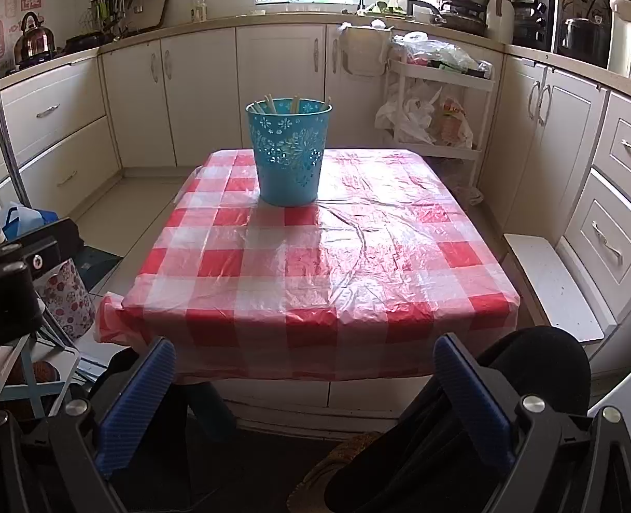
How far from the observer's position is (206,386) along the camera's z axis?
51.2 cm

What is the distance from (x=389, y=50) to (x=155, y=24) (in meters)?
1.411

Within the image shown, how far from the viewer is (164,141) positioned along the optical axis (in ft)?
4.632

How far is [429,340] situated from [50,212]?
96.8 cm

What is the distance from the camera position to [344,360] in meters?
0.367

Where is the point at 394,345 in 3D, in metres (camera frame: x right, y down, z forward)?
(0.092, 0.103, 0.355)

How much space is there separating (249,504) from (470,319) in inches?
21.74

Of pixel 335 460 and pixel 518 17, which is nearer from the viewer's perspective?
pixel 335 460

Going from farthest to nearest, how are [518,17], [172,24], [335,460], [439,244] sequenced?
[172,24], [518,17], [335,460], [439,244]

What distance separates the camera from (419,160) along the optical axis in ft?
2.307

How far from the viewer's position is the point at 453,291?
0.373 meters

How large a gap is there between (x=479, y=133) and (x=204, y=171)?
1.061 meters

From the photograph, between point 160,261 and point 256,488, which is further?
point 256,488

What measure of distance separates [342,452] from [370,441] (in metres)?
0.064

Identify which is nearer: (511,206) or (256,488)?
(256,488)

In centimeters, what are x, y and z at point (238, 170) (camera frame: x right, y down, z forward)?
(-15.9, -17.8, 63.3)

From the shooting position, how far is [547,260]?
69.9cm

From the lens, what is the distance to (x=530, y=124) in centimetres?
87.4

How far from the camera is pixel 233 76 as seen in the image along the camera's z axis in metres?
1.193

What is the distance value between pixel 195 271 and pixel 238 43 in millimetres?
1163

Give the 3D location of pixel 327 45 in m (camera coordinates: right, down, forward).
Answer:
(0.057, -0.842, 1.079)

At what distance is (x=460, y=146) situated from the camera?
1.073m

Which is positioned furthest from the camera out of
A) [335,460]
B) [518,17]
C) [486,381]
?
[518,17]
